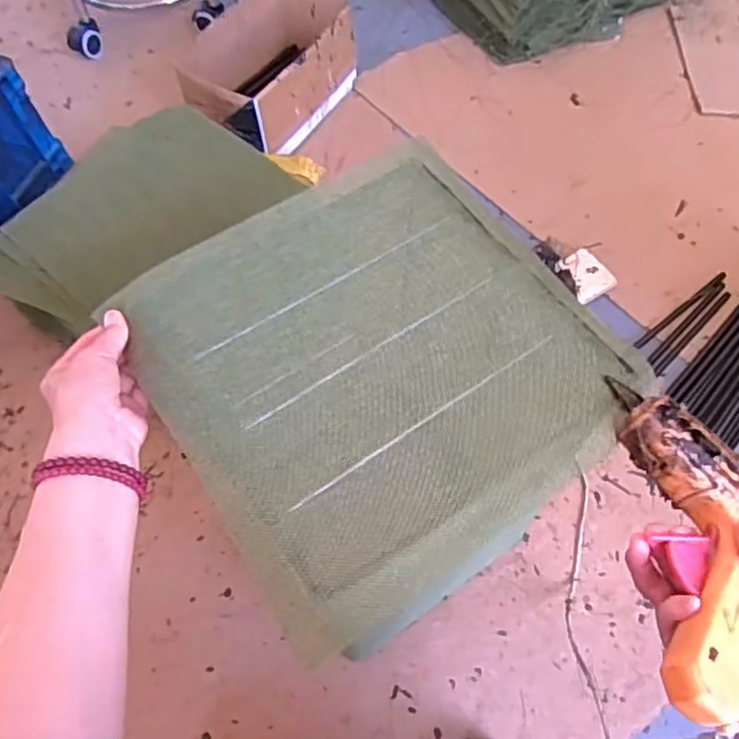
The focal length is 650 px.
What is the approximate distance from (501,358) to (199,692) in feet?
1.835

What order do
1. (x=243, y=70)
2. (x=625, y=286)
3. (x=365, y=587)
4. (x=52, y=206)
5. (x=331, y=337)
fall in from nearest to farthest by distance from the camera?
(x=365, y=587), (x=331, y=337), (x=52, y=206), (x=625, y=286), (x=243, y=70)

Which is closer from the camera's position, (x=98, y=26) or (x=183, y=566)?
(x=183, y=566)

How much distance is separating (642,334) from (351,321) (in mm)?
610

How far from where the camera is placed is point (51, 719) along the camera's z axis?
0.996 feet

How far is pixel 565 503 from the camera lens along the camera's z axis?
2.708ft

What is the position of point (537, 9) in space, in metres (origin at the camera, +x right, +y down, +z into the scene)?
(0.297, -0.627, 1.188)

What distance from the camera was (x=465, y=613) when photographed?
768 mm

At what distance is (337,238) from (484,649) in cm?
51.7

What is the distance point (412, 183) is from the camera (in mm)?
554

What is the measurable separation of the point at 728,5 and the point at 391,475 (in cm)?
134.2

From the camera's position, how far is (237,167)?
917 millimetres

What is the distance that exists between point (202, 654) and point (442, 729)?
11.78 inches

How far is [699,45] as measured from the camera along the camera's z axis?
123.9 centimetres

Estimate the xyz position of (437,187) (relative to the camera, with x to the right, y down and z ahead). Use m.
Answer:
(0.057, -0.148, 0.548)

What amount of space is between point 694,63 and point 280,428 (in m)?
1.173

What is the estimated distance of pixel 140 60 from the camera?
1.322 meters

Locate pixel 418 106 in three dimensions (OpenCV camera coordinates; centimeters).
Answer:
(9.1, -47.0, 121.5)

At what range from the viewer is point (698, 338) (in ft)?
3.070

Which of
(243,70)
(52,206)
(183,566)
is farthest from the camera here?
(243,70)

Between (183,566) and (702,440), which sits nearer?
(702,440)

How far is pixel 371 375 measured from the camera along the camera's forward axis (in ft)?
1.544

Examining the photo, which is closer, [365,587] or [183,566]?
[365,587]
